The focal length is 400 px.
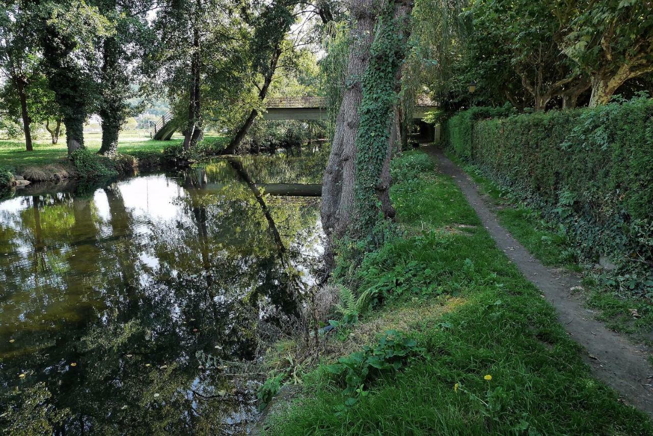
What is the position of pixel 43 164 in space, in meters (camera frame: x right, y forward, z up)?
(-15.40, 21.73, 2.93)

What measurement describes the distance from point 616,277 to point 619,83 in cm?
1036

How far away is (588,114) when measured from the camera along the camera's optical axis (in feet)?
21.4

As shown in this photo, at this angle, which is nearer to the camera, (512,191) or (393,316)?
(393,316)

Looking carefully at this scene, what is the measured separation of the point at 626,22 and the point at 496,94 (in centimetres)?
1180

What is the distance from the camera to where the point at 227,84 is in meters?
28.1

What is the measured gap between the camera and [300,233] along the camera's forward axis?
11.9 m

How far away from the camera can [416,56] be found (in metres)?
8.06

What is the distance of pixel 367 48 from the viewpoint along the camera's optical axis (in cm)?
808

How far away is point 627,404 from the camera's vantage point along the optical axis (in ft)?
10.6

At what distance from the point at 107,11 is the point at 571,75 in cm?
2150

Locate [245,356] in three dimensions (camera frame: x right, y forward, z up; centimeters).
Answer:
(-120, 587, -203)

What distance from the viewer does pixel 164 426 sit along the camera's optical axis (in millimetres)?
4574

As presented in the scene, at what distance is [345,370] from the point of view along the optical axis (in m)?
3.88

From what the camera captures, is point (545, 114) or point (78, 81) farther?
point (78, 81)

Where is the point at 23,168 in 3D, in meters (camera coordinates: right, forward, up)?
(-15.75, 20.77, 2.56)

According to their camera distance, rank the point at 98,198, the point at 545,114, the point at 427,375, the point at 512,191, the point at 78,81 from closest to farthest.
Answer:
the point at 427,375 → the point at 545,114 → the point at 512,191 → the point at 98,198 → the point at 78,81

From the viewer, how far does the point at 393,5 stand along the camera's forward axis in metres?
7.59

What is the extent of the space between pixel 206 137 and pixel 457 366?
149 ft

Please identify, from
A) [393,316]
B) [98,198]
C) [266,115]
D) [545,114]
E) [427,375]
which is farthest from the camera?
[266,115]

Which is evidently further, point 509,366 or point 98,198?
point 98,198

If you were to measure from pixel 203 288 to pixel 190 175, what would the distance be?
1856 centimetres

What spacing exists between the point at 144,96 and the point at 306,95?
19.1 metres
